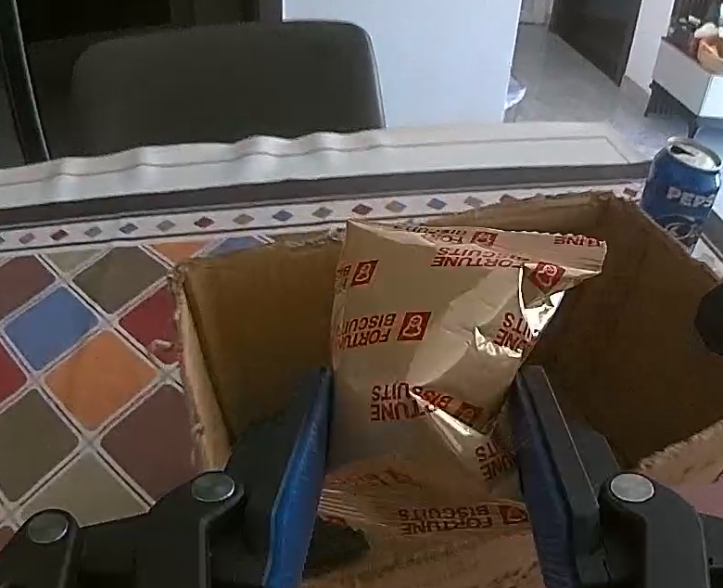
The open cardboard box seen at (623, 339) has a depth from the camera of 0.305 m.
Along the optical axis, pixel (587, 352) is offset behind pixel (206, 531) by 0.267 m.
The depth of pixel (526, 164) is 0.591 m.
